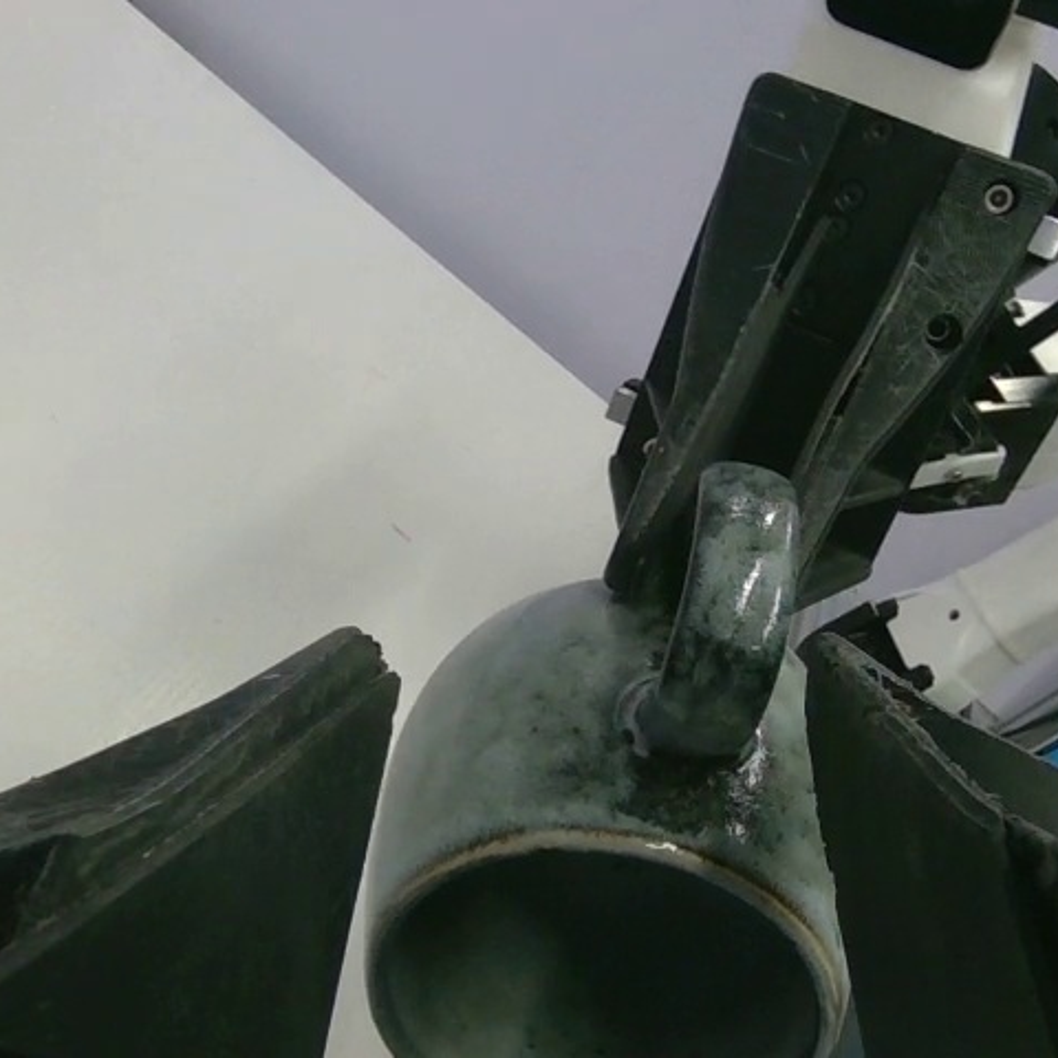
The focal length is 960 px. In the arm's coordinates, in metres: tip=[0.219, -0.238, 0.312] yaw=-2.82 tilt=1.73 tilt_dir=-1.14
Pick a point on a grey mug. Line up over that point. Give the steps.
Grey mug: at (607, 920)
Spot straight below the gripper: (536, 704)
Offset right in the image ≈ 0.024 m
Offset up in the image ≈ -0.024 m
Image right, in the arm's axes = (cos(yaw), sin(yaw)) = (cos(-2.82), sin(-2.82)) = (-0.949, -0.316)
Image up, in the arm's axes = (-sin(yaw), cos(yaw)) = (0.316, -0.949)
Move = offset right * image right + offset up * image up = 0.024 * (-0.949, -0.316) + (-0.024) * (0.316, -0.949) = (-0.030, 0.015) m
New position = tip + move = (0.219, -0.238) + (-0.030, 0.015) = (0.189, -0.223) m
Length of the move = sqrt((-0.030)^2 + 0.015^2) = 0.034 m
Lined up to begin with (within 0.02 m)? 0.034 >= 0.02, so no
